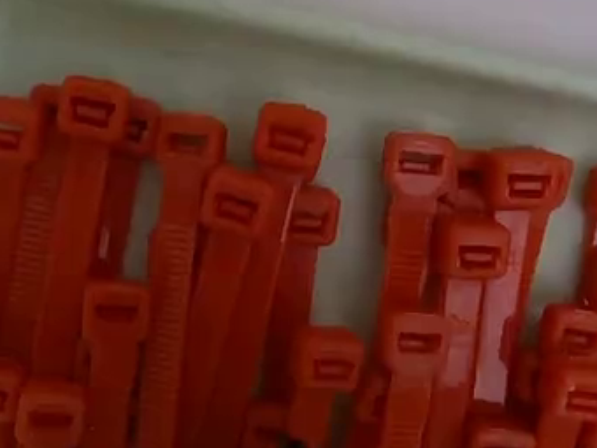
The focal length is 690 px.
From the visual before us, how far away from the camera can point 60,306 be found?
96 millimetres

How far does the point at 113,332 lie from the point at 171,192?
22mm

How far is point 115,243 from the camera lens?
99 mm

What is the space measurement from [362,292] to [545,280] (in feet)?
0.10

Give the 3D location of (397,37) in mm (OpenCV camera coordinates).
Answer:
(14, -26, 100)

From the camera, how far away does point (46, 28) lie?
0.09 m

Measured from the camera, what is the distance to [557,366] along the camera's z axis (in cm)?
10.3

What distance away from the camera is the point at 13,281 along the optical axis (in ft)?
0.31

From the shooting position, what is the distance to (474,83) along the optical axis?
0.10 meters

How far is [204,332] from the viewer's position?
99 millimetres

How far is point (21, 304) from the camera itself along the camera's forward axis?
0.313ft

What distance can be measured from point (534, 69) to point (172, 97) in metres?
0.05

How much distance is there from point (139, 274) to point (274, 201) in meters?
0.02

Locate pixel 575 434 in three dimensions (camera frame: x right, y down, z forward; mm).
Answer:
(41, 32, 107)
